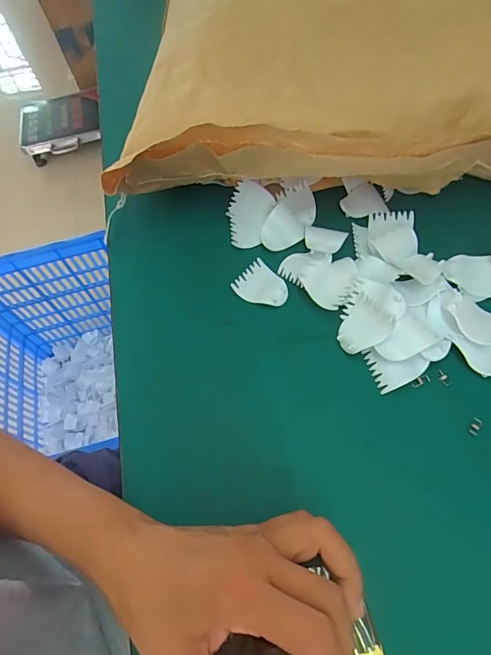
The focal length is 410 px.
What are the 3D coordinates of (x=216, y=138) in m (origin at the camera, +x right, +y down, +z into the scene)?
(-0.024, -0.159, 0.342)

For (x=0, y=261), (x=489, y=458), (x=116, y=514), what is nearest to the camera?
(x=116, y=514)

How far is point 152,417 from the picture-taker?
13.65 inches

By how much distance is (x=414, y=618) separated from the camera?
264 millimetres

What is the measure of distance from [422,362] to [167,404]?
8.26 inches

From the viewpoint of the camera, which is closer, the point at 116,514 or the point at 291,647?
the point at 291,647

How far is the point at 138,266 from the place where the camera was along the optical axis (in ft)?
1.272

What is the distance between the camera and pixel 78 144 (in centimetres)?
144.4

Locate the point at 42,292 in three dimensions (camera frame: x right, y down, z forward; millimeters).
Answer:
(-469, -81, 943)

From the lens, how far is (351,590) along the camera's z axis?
8.86 inches

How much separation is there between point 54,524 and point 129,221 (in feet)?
0.913

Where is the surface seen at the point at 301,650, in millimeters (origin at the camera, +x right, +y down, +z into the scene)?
(26, 151, 191)

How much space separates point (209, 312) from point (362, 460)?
174mm

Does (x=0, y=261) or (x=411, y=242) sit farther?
(x=0, y=261)

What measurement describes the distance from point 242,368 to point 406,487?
153mm

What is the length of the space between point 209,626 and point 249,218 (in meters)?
0.322

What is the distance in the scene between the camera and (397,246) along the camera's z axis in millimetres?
366

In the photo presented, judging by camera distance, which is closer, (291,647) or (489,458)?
(291,647)

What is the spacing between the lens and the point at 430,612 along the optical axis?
0.263m

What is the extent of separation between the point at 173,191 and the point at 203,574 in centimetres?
34.1

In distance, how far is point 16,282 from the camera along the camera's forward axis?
89.5 cm

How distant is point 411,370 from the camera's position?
31.6cm

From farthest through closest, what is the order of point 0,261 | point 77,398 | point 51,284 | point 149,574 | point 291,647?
1. point 77,398
2. point 51,284
3. point 0,261
4. point 149,574
5. point 291,647
